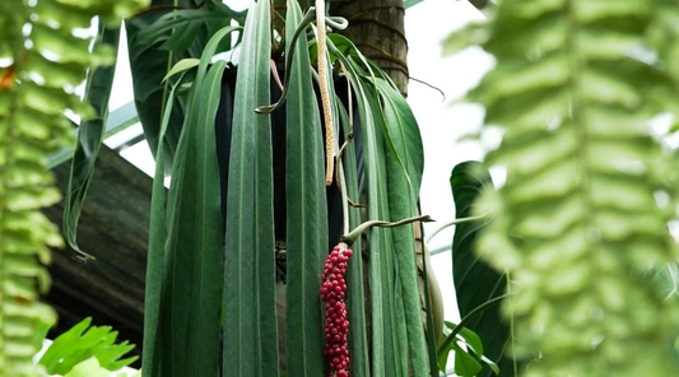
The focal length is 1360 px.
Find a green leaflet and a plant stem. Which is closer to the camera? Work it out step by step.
Green leaflet: pixel (88, 139), depth ≈ 225.3 cm
Plant stem: pixel (380, 223), depth ≈ 201.2 cm
Compare the depths: 201.2 < 225.3
Closer to the camera: plant stem
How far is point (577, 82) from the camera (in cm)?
94.0
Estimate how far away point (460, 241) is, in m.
3.132
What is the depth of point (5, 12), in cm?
97.7
